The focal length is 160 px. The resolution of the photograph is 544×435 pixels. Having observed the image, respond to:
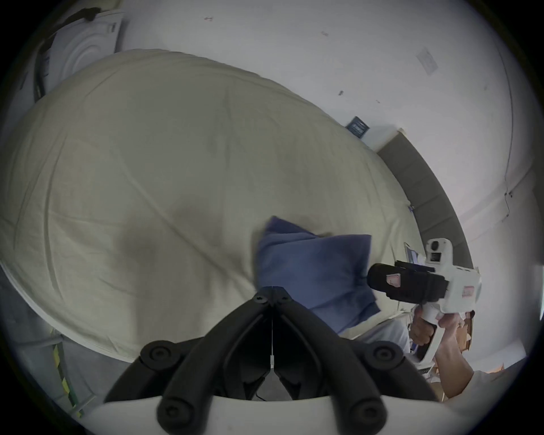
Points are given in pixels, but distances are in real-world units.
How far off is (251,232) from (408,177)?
1.190 metres

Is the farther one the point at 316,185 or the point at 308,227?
the point at 316,185

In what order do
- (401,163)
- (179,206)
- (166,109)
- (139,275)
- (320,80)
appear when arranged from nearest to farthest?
(139,275) → (179,206) → (166,109) → (320,80) → (401,163)

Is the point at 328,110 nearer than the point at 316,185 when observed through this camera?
No

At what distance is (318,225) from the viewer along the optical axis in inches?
11.81

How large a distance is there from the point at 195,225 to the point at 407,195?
1204mm

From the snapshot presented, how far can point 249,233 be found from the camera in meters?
0.220

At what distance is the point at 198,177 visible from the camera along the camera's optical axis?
217mm

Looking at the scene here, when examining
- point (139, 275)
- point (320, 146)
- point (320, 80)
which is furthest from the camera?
point (320, 80)

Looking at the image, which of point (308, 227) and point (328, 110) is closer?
point (308, 227)

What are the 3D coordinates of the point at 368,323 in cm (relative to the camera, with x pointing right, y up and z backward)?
(22.5, -24.6, -27.9)

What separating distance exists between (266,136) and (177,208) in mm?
271

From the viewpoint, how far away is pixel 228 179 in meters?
0.242

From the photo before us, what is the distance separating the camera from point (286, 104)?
0.558 m

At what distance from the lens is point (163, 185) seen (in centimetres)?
18.4

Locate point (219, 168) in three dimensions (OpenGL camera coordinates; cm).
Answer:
(-8.5, 8.1, -24.4)

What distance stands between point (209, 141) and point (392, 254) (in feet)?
2.036

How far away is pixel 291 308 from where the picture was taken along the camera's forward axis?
79mm

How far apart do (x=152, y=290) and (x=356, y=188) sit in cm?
56.2

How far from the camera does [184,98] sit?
283mm

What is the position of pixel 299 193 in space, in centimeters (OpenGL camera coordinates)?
(5.4, 4.9, -31.3)

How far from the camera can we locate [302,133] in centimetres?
46.1

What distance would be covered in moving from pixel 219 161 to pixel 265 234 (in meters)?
0.144
